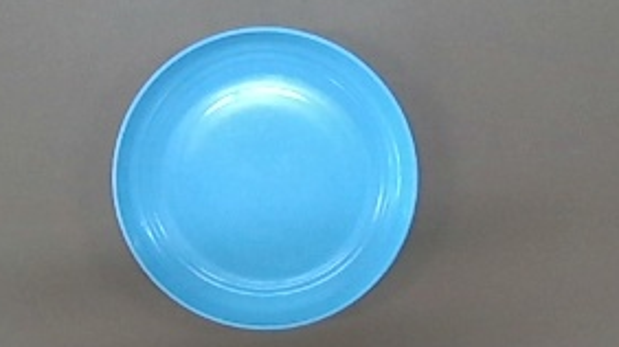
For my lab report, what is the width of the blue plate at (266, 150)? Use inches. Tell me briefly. The real width of the blue plate at (266, 150) is roughly 7.7 inches.
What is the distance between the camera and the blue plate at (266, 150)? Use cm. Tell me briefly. Measured from the camera, the blue plate at (266, 150) is 56.5 centimetres away.
